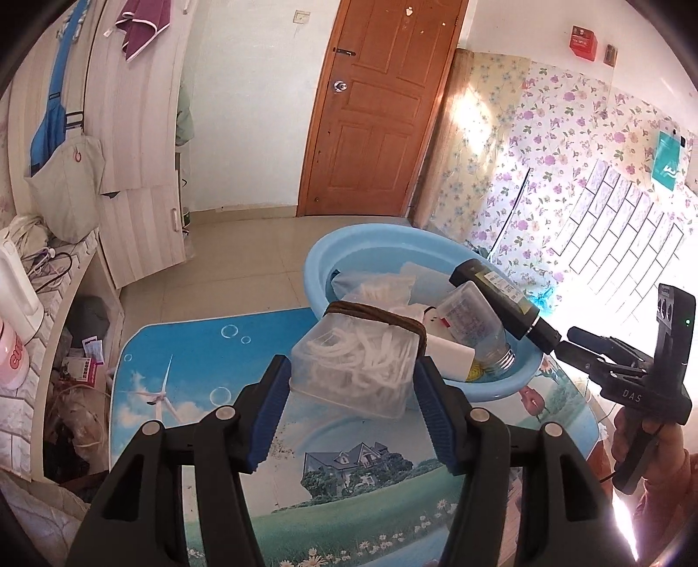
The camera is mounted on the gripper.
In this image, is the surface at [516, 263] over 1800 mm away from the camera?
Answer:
no
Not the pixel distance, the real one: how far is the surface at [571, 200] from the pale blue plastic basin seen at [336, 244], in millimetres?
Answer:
around 1408 mm
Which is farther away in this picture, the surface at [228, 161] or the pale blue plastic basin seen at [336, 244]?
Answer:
the surface at [228, 161]
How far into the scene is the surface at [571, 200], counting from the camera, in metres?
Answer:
around 0.97 m
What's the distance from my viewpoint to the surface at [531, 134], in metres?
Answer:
around 1.07 m
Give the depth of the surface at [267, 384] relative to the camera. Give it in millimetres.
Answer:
around 91 mm
